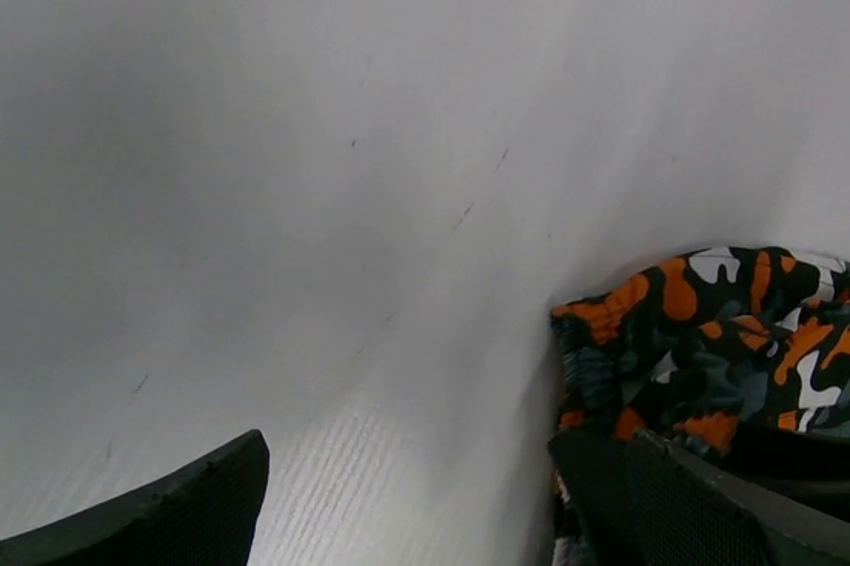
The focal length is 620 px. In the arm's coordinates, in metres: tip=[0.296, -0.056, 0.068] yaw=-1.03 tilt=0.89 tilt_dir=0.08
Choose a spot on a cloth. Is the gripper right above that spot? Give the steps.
Cloth: pixel (790, 340)
Spot straight below the gripper: (361, 409)
Error right in the image ~ 0.199 m
Error up in the image ~ 0.017 m
Image right, in the arm's axes = (cos(yaw), sin(yaw)) = (cos(-1.03), sin(-1.03)) = (0.515, -0.857)
Image up, in the arm's axes = (-sin(yaw), cos(yaw)) = (0.857, 0.515)
Move = error right * image right + error up * image up = 0.199 * (0.515, -0.857) + 0.017 * (0.857, 0.515) = (0.117, -0.162) m
Target = tip + move = (0.296, -0.056) + (0.117, -0.162) = (0.413, -0.218) m
Length of the move = sqrt(0.117**2 + (-0.162)**2) = 0.200 m
Lined up (within 0.02 m)? 0.200 >= 0.02, so no
